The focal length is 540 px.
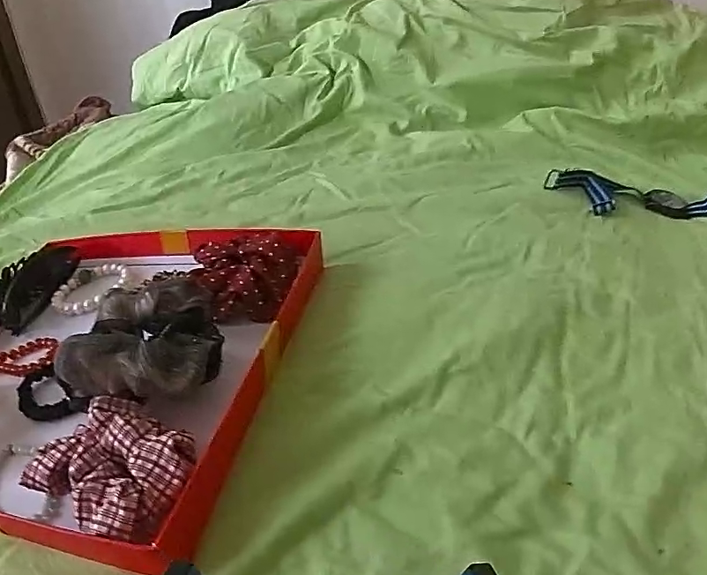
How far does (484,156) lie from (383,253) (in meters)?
0.202

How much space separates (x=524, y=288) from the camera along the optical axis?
35.1cm

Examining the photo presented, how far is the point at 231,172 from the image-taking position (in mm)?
574

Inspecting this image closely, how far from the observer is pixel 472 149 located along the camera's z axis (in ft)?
1.778

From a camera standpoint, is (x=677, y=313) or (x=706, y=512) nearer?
(x=706, y=512)

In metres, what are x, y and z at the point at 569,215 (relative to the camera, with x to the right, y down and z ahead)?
(0.179, -0.068, 0.430)

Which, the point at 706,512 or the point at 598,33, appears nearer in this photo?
the point at 706,512

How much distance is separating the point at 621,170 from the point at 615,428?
1.128ft

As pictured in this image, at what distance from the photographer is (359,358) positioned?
30.9cm

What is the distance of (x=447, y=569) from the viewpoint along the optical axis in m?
0.192

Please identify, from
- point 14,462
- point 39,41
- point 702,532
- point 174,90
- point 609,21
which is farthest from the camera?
point 39,41

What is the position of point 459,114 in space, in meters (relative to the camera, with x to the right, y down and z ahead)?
(0.120, -0.204, 0.595)

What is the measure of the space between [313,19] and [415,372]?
57.9 centimetres

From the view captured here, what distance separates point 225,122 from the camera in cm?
62.4

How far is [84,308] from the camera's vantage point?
1.234ft

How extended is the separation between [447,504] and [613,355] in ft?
0.485

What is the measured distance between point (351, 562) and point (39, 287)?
338 millimetres

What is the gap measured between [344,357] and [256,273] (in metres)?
0.083

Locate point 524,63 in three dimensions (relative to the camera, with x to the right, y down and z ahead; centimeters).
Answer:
(18.7, -25.9, 54.8)

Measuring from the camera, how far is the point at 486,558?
19.5cm

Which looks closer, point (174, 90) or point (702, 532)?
point (702, 532)

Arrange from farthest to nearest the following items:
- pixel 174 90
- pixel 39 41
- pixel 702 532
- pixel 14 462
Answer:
pixel 39 41, pixel 174 90, pixel 14 462, pixel 702 532

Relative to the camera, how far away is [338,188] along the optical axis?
19.81 inches
